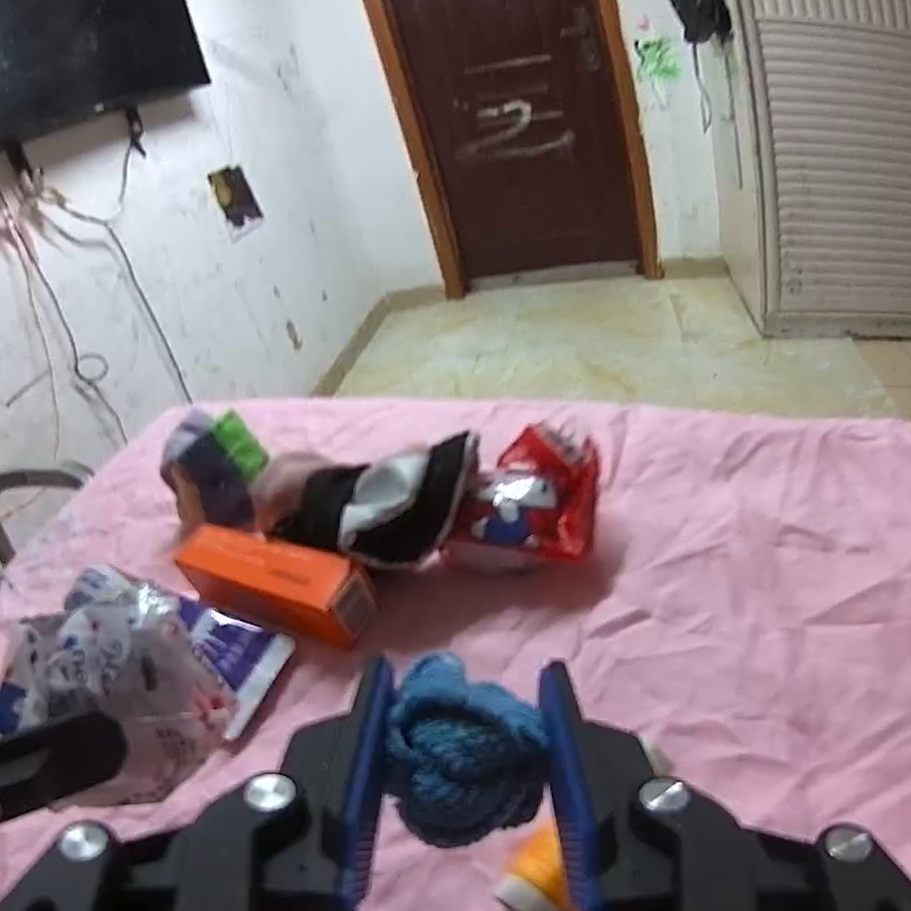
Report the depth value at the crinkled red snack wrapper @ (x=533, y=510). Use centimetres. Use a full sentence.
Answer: The z-distance from the camera to the crinkled red snack wrapper @ (x=533, y=510) is 21.4cm.
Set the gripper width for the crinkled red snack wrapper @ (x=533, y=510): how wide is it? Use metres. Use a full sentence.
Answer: Measured across, the crinkled red snack wrapper @ (x=533, y=510) comes to 0.045m.
